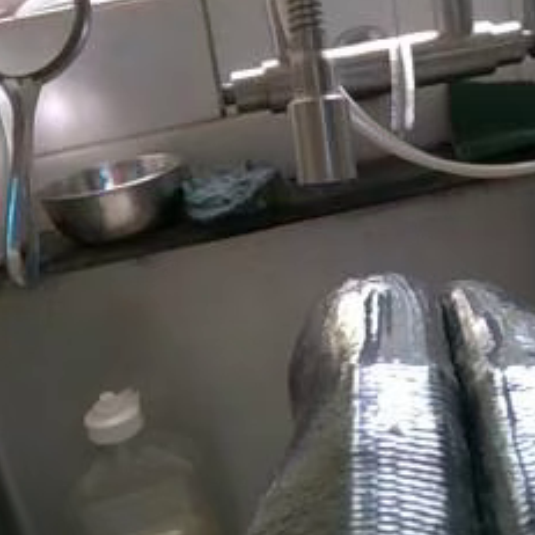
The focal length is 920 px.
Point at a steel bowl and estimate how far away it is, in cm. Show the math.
Pixel: (105, 202)
Edge pixels: (48, 217), (181, 183)
Size in the image = √((181 - 48)² + (217 - 183)²) = 137 px
True size ≈ 7.7 cm
Distance = focal length · true size / size in the image = 920 · 7.7 / 137 = 51.7 cm
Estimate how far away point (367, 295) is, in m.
0.088
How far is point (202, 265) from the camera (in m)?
0.537
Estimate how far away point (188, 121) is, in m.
0.562
